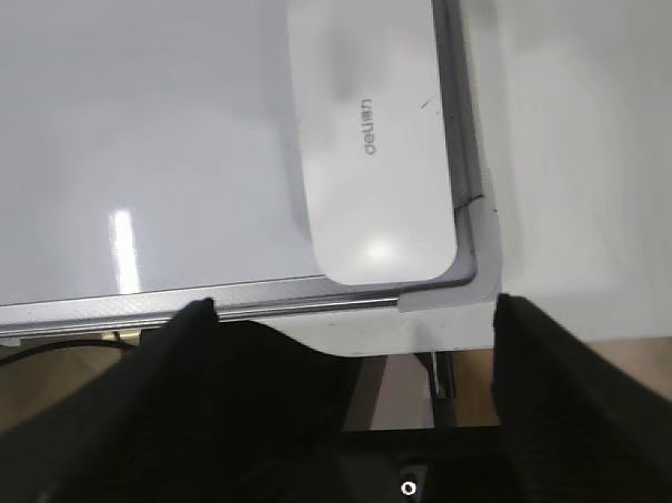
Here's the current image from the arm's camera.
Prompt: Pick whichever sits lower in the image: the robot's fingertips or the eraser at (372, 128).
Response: In the image, the robot's fingertips appear lower than the eraser at (372, 128).

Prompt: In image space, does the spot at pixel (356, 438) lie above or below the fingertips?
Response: In the picture, the spot at pixel (356, 438) is below the fingertips.

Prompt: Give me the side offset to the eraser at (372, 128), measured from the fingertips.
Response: Probably 0.011 metres to the right.

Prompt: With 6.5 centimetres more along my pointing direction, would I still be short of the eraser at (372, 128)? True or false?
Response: true

